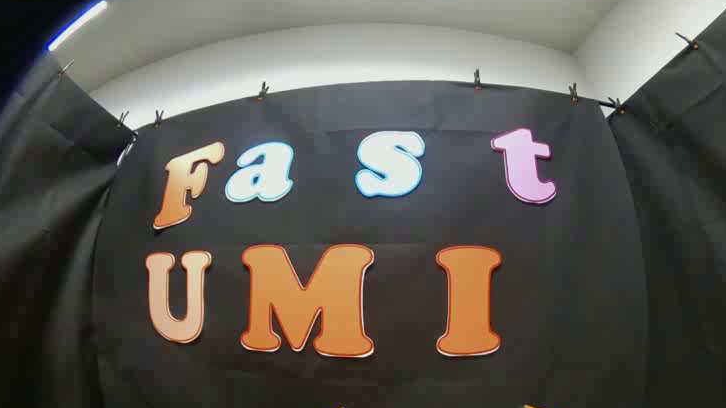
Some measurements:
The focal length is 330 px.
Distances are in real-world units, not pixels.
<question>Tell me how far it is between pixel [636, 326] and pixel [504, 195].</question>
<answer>About 57.1 centimeters</answer>
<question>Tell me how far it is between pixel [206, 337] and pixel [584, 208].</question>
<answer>About 114.9 centimeters</answer>
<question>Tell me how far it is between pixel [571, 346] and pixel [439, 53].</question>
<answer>About 154.3 centimeters</answer>
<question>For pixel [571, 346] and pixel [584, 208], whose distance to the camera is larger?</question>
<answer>Pixel [584, 208]</answer>
